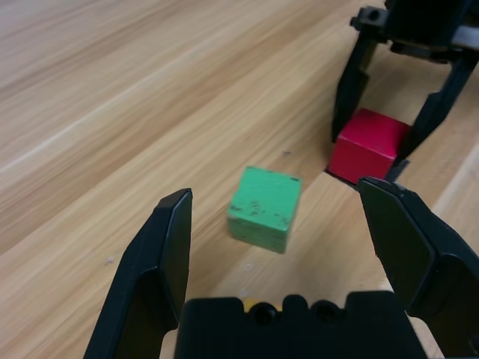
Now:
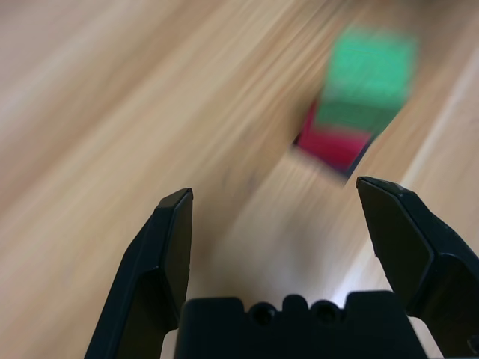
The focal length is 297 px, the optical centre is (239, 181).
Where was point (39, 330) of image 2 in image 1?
[76, 314]
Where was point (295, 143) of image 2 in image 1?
[329, 169]
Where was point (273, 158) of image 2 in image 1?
[308, 180]
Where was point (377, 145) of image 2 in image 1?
[408, 174]
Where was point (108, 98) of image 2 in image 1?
[164, 123]
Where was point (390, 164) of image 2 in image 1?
[422, 192]
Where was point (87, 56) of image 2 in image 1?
[151, 91]
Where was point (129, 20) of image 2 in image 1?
[188, 67]
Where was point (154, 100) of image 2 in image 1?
[203, 127]
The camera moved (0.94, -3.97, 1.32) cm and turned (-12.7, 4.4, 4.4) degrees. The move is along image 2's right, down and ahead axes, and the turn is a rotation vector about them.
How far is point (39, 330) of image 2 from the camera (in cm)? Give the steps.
Match in image 1: (76, 314)
Lens distortion: small
Corrected for the turn = (76, 314) rotated by (12.7, -4.4, -4.4) degrees = (67, 257)
Parallax in y = 257 − 330 = -73 px
Pixels from centre = 257 − 181 = 76 px
Depth = (focal length × move down − pixels from centre × move ahead) / parallax = (297 × (-3.97) − 76 × 1.32) / (-73) = (-1179.09 − 100.32) / (-73) = -1279.41 / (-73) = 17.5 cm
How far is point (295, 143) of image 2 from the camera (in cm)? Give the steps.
Match in image 1: (329, 169)
Lens distortion: small
Corrected for the turn = (329, 169) rotated by (12.7, -4.4, -4.4) degrees = (304, 96)
Parallax in y = 96 − 143 = -47 px
Pixels from centre = 96 − 181 = -85 px
Depth = (focal length × move down − pixels from centre × move ahead) / parallax = (297 × (-3.97) − (-85) × 1.32) / (-47) = (-1179.09 − (-112.2)) / (-47) = -1066.89 / (-47) = 22.7 cm
